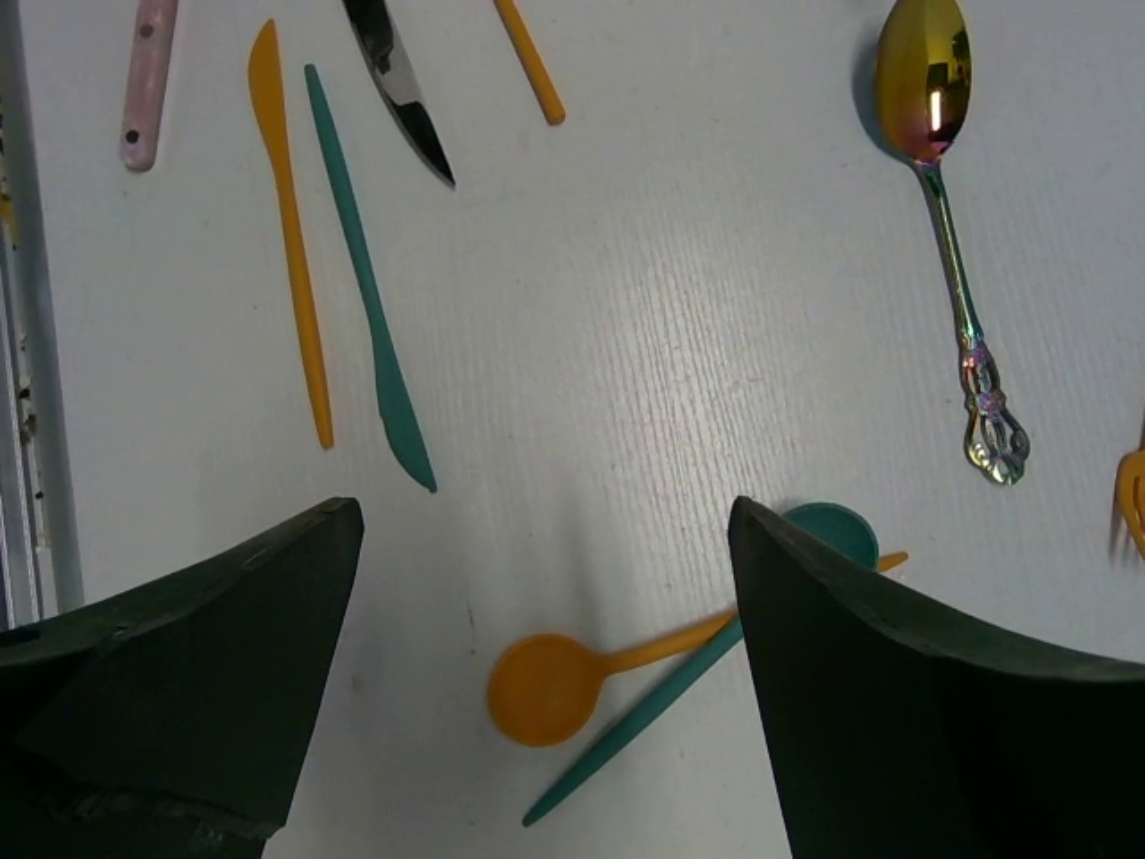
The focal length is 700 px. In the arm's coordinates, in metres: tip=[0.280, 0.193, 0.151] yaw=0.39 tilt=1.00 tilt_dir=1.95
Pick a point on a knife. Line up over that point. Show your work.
Knife: at (387, 61)
Spot straight below the gripper: (550, 517)
Error right in the picture: about -0.073 m
Error up in the picture: about 0.195 m
Picture right, in the arm's axes = (cos(yaw), sin(yaw)) = (cos(0.39), sin(0.39)) = (0.925, 0.380)
Picture up, in the arm's axes = (-sin(yaw), cos(yaw)) = (-0.380, 0.925)
Move = error right * picture right + error up * picture up = -0.073 * (0.925, 0.380) + 0.195 * (-0.380, 0.925) = (-0.142, 0.153) m
New position = tip + move = (0.280, 0.193) + (-0.142, 0.153) = (0.138, 0.346) m
Length of the move = sqrt((-0.142)^2 + 0.153^2) = 0.209 m
Already lined up (within 0.02 m)? 0.209 >= 0.02, so no
